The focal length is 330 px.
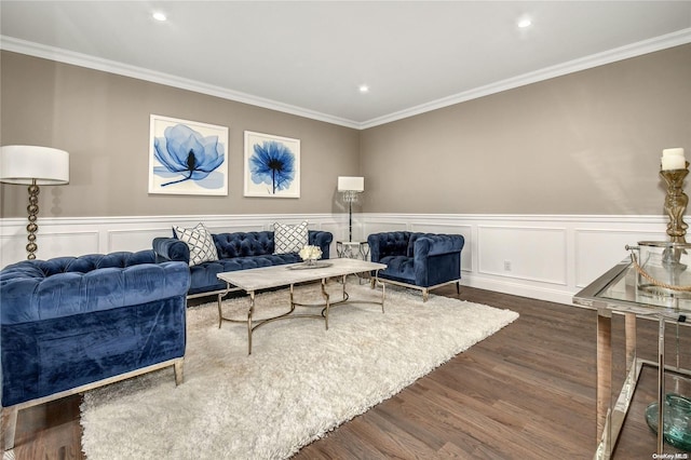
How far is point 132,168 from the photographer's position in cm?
389

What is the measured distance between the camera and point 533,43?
10.7 feet

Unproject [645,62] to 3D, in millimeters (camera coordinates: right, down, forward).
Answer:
(2955, -1656, 3260)

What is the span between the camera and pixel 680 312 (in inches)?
37.0

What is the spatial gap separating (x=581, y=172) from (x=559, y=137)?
466 mm

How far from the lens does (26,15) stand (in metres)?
2.81

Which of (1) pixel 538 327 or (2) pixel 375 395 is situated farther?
(1) pixel 538 327

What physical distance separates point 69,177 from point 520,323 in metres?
4.79

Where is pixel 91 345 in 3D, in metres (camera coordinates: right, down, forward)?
(-1.28, 0.58, 1.67)

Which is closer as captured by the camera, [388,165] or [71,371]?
[71,371]

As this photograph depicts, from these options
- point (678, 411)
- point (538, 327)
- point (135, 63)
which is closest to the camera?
point (678, 411)

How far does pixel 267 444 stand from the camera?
1.46 meters

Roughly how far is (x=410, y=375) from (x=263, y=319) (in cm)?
156

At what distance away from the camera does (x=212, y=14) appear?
2768mm

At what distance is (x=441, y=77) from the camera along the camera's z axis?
4051 mm

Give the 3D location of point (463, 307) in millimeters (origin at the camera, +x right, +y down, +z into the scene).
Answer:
(1257, 821, 3514)

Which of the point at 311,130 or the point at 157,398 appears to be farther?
the point at 311,130

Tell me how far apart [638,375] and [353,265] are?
2.26 meters

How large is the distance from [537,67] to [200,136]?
418cm

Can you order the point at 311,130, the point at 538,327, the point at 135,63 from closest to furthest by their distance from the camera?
the point at 538,327 → the point at 135,63 → the point at 311,130

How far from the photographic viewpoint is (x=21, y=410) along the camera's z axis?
1753 millimetres

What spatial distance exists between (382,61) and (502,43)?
1.20 m

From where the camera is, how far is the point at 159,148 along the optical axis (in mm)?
4023
